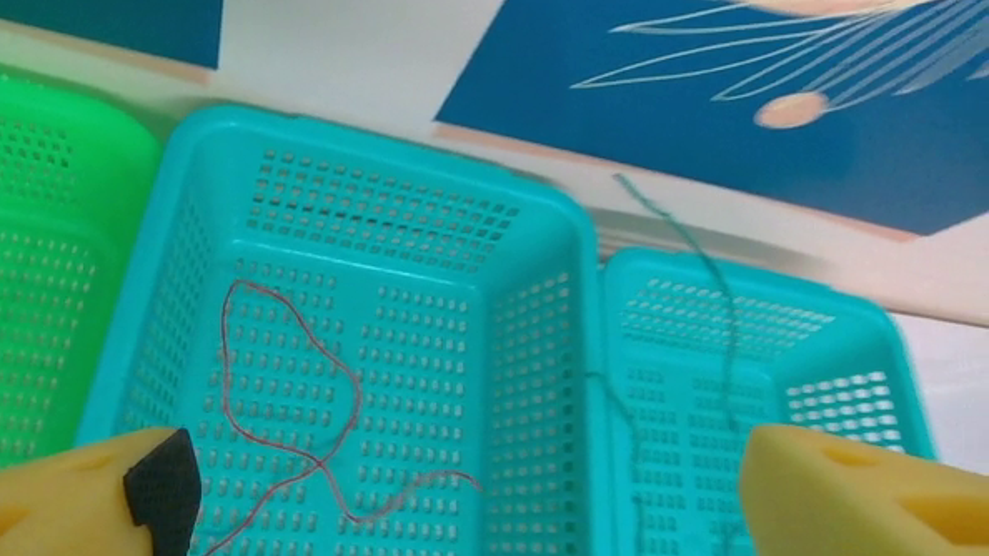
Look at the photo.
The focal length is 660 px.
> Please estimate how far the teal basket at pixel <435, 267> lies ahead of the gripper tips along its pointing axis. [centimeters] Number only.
34
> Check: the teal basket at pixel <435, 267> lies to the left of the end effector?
yep
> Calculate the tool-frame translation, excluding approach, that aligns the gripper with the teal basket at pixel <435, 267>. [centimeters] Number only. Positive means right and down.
(-2, 17)
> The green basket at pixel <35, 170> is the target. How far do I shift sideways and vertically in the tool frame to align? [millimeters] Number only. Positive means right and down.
(-247, 67)
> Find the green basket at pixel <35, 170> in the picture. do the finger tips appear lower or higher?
lower
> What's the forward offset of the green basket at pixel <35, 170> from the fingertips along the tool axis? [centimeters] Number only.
28
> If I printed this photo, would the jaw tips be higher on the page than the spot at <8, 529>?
yep
